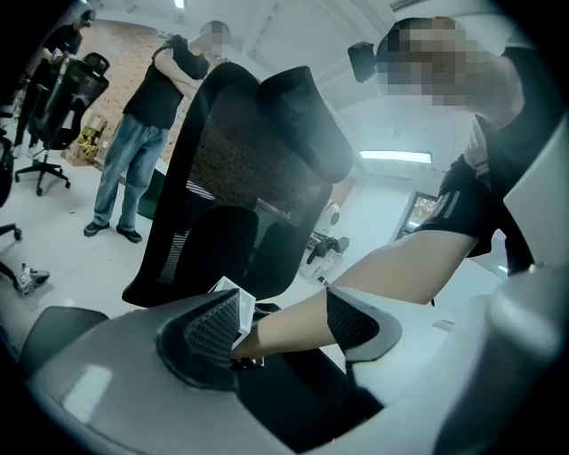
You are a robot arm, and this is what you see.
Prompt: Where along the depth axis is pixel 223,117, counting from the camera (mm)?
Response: 195 mm

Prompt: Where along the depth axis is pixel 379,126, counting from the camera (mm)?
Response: 1633 mm

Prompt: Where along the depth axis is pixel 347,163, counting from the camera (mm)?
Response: 382 mm

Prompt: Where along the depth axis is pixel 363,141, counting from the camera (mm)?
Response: 2125 mm

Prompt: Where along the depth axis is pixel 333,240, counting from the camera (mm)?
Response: 2397 mm

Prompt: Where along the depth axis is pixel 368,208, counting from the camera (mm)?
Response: 2589 mm

